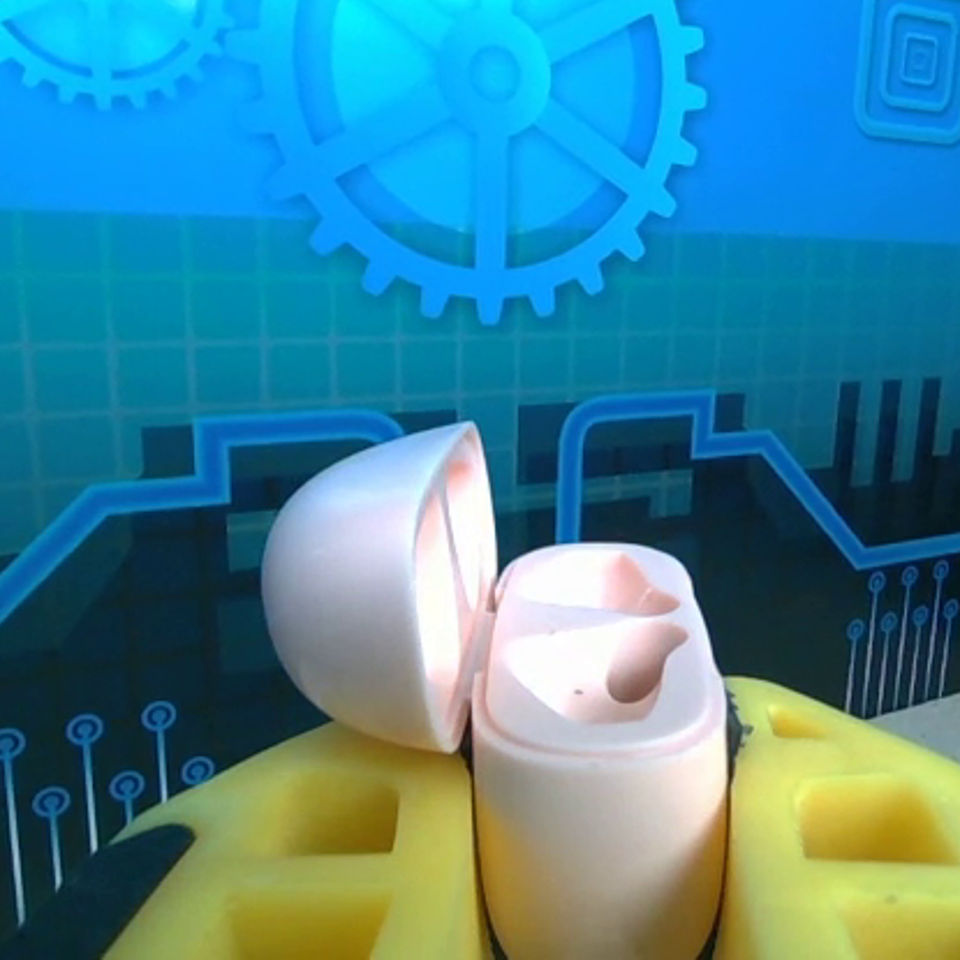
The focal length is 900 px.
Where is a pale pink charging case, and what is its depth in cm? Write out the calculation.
Position in the image: (593, 648)
Opposite edges: (356, 455), (716, 915)
Apparent span = sqrt((716 - 356)**2 + (915 - 455)**2) = 584 px
Real span ~ 4.7 cm
Depth = focal length * real span / apparent span = 900 * 4.7 / 584 = 7.2 cm
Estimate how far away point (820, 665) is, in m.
0.733
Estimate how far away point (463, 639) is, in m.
0.076
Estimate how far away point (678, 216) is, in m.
0.596
